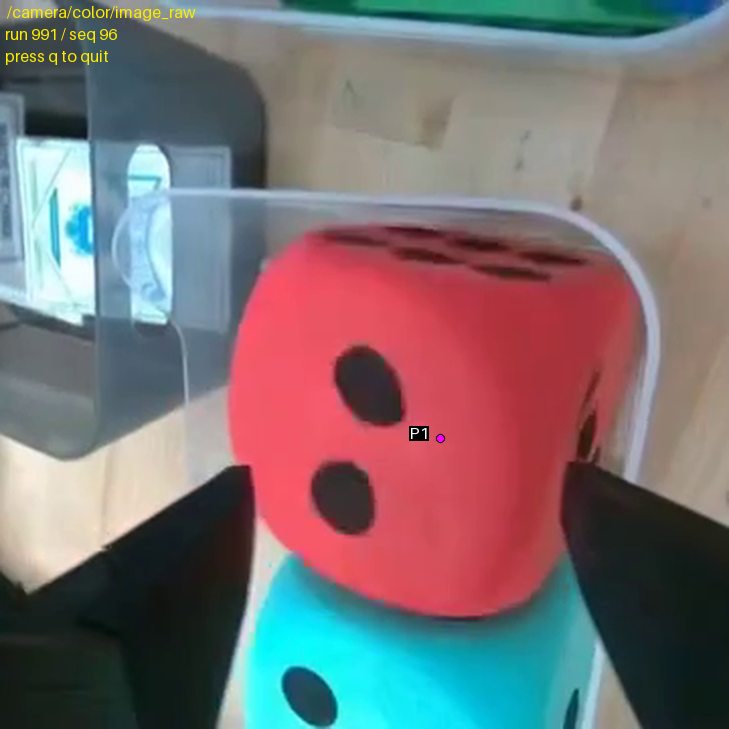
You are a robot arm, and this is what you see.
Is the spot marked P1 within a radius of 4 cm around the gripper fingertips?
yes

